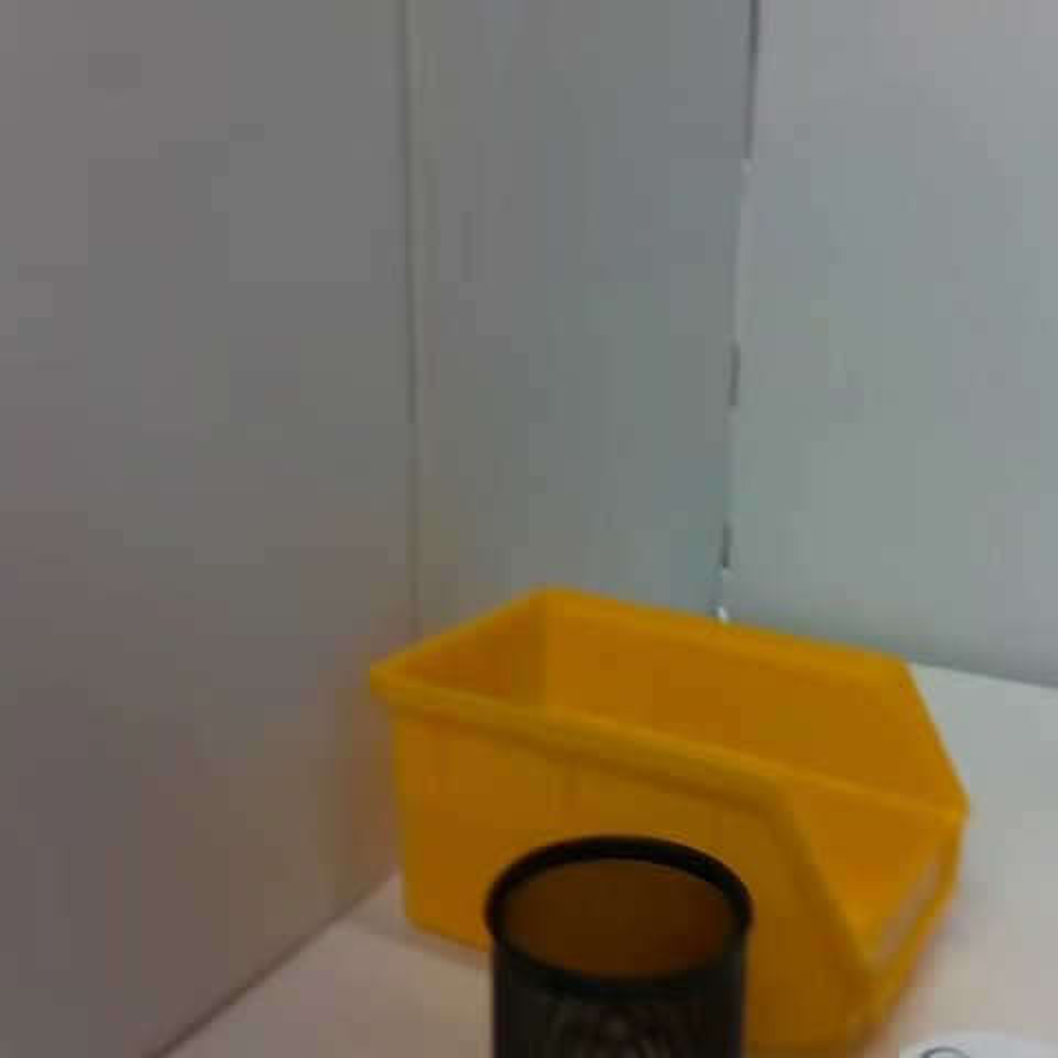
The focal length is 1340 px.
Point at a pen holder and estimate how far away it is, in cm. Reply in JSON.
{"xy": [620, 948], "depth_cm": 45.9}
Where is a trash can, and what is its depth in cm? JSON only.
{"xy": [620, 1003], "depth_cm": 37.9}
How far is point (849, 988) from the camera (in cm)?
47.6
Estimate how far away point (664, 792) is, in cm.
49.3
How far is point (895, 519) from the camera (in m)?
0.926
